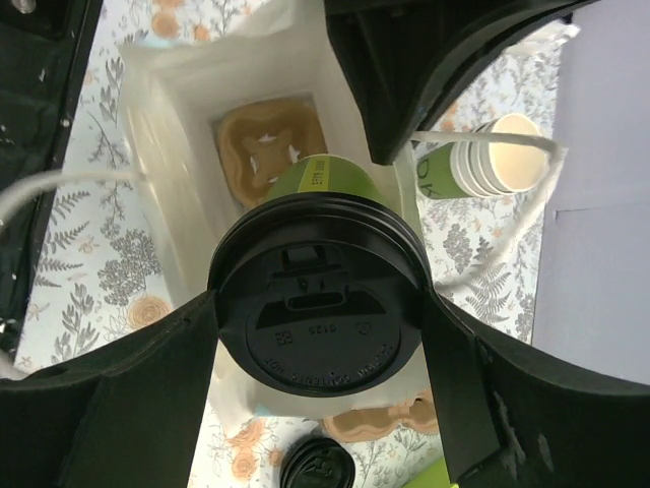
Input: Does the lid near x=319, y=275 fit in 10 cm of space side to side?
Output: Yes
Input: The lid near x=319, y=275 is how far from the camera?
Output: Roughly 0.135 m
